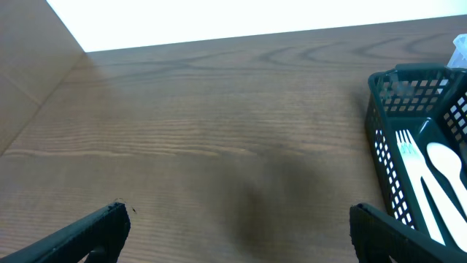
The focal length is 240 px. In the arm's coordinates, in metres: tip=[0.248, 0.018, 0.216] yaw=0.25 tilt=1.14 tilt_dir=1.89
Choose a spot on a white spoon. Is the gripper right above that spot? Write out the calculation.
White spoon: at (445, 159)
Spot straight below the gripper: below the picture
Error right in the picture ≈ 0.257 m
Error up in the picture ≈ 0.137 m
Picture right, in the arm's axes = (cos(yaw), sin(yaw)) = (cos(0.25), sin(0.25)) = (0.969, 0.247)
Picture up, in the arm's axes = (-sin(yaw), cos(yaw)) = (-0.247, 0.969)
Move = error right × picture right + error up × picture up = 0.257 × (0.969, 0.247) + 0.137 × (-0.247, 0.969) = (0.215, 0.196) m
New position = tip + move = (0.248, 0.018) + (0.215, 0.196) = (0.463, 0.214) m
Length of the move = √(0.215² + 0.196²) = 0.291 m
Lined up (within 0.02 m)? 0.291 ≥ 0.02, so no
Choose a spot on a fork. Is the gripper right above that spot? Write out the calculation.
Fork: at (419, 171)
Spot straight below the gripper: below the picture
Error right in the picture ≈ 0.218 m
Error up in the picture ≈ 0.123 m
Picture right, in the arm's axes = (cos(yaw), sin(yaw)) = (cos(0.25), sin(0.25)) = (0.969, 0.247)
Picture up, in the arm's axes = (-sin(yaw), cos(yaw)) = (-0.247, 0.969)
Move = error right × picture right + error up × picture up = 0.218 × (0.969, 0.247) + 0.123 × (-0.247, 0.969) = (0.181, 0.173) m
New position = tip + move = (0.248, 0.018) + (0.181, 0.173) = (0.429, 0.191) m
Length of the move = √(0.181² + 0.173²) = 0.250 m
Lined up (within 0.02 m)? 0.250 ≥ 0.02, so no
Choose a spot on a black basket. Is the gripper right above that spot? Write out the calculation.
Black basket: at (417, 103)
Spot straight below the gripper: below the picture
Error right in the picture ≈ 0.248 m
Error up in the picture ≈ 0.219 m
Picture right, in the arm's axes = (cos(yaw), sin(yaw)) = (cos(0.25), sin(0.25)) = (0.969, 0.247)
Picture up, in the arm's axes = (-sin(yaw), cos(yaw)) = (-0.247, 0.969)
Move = error right × picture right + error up × picture up = 0.248 × (0.969, 0.247) + 0.219 × (-0.247, 0.969) = (0.186, 0.273) m
New position = tip + move = (0.248, 0.018) + (0.186, 0.273) = (0.434, 0.291) m
Length of the move = √(0.186² + 0.273²) = 0.330 m
Lined up (within 0.02 m)? 0.330 ≥ 0.02, so no
